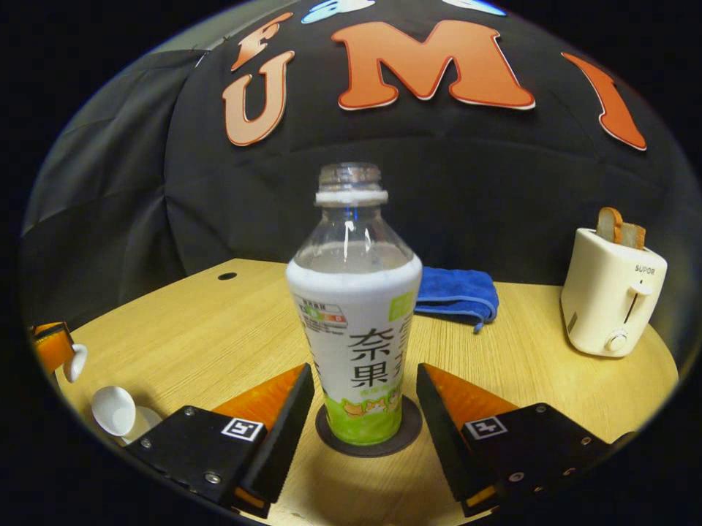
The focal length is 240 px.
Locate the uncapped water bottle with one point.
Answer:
(354, 321)

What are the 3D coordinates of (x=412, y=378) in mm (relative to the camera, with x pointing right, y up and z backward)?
(58, -128, -198)

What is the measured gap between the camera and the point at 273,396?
0.101 meters

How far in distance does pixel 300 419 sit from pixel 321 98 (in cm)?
51.6

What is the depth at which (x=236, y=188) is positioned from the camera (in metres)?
0.513

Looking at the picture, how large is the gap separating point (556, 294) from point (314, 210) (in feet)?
1.663

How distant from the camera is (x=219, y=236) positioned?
625mm

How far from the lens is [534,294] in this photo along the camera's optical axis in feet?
1.020

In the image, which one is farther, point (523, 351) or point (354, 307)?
point (523, 351)

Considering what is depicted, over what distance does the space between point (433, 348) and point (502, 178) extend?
29.8 cm

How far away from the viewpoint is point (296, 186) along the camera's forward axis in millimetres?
453

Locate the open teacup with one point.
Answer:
(113, 410)

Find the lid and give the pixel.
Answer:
[76,361]

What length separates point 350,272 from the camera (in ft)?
0.266

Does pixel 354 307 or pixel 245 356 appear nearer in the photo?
pixel 354 307

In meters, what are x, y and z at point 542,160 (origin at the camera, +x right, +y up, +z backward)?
(0.290, 0.184, -0.236)

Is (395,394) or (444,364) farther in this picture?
(444,364)

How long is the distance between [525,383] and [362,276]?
0.223m

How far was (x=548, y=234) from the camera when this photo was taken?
284 mm

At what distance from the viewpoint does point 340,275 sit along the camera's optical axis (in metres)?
0.081

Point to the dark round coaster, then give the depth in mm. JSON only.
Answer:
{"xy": [411, 431], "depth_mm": 132}

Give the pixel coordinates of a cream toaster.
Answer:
[612,299]
